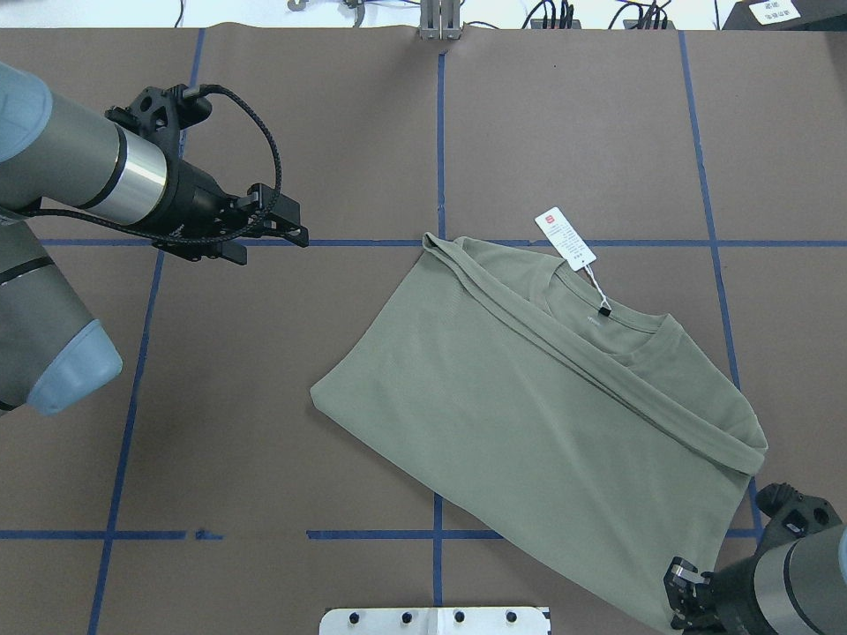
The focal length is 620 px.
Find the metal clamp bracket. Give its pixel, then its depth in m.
(358, 6), 1.190 m
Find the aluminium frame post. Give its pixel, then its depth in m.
(438, 19), 0.991 m
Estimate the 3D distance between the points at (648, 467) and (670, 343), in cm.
17.5
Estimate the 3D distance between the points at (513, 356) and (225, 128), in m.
0.576
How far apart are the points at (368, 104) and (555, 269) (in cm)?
40.4
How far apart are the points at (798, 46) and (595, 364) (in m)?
0.675
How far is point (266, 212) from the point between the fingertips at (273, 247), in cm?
11.5
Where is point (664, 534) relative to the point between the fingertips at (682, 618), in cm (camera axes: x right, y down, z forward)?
1.6, -5.4, 10.2
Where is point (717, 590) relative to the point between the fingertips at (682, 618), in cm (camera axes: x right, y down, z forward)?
-1.1, -8.0, -11.3
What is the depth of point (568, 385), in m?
0.821
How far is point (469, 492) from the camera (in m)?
0.758
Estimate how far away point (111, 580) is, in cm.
73.5
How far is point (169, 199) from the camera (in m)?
0.520
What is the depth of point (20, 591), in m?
0.728
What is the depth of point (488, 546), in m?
0.753
